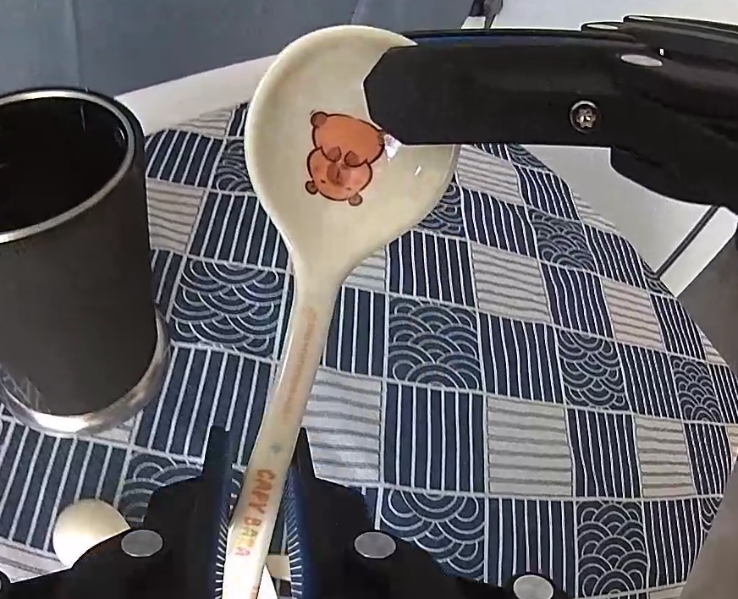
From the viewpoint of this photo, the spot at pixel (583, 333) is 43.1 cm away.
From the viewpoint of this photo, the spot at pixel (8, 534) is 21.0 cm away.
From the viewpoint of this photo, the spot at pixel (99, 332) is 21.5 cm away.
